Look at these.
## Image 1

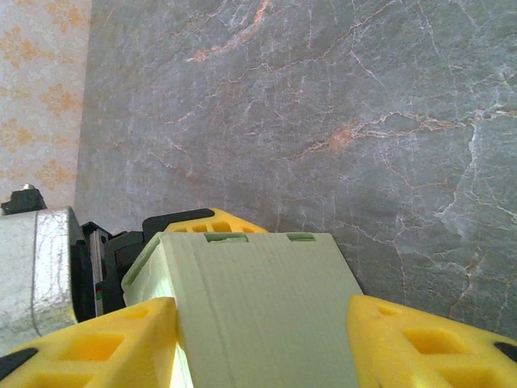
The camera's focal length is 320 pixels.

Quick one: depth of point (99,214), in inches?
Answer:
19.2 inches from the camera.
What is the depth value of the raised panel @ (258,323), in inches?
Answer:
4.1 inches from the camera.
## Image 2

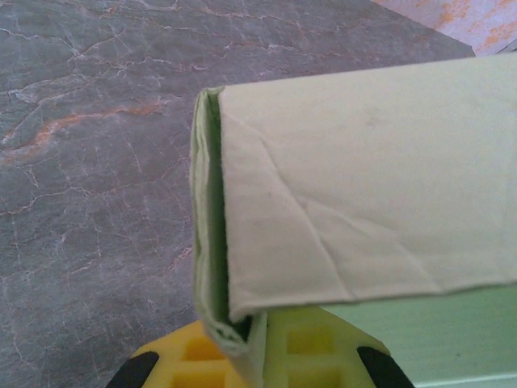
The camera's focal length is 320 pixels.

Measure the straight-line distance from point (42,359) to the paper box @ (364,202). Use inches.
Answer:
Roughly 6.6 inches.
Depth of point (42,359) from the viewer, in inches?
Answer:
Maybe 5.8 inches.
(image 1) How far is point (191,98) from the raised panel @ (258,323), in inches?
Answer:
Looks like 8.9 inches.
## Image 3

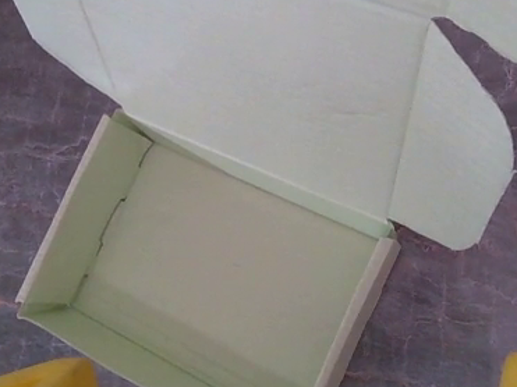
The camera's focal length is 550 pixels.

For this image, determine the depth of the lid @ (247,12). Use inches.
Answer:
Around 6.7 inches.
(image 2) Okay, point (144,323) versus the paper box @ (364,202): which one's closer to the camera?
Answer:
The paper box @ (364,202) is the nearer one.
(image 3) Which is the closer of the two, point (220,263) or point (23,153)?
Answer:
Closer: point (220,263)
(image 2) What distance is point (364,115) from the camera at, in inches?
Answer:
Its depth is about 2.5 inches.
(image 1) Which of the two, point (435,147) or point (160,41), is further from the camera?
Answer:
Point (160,41).
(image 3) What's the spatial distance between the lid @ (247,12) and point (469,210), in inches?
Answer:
About 4.0 inches.
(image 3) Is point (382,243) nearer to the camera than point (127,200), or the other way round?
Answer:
That's point (382,243).
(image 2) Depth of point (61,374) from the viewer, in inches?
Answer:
It's about 5.8 inches away.
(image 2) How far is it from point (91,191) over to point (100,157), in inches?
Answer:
0.9 inches or so.
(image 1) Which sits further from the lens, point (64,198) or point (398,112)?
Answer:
I think point (64,198).
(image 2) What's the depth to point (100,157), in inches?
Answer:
Somewhere near 7.7 inches.
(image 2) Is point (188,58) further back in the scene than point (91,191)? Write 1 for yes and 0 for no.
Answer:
1
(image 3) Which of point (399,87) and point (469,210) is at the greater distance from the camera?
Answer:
Point (469,210) is further away.
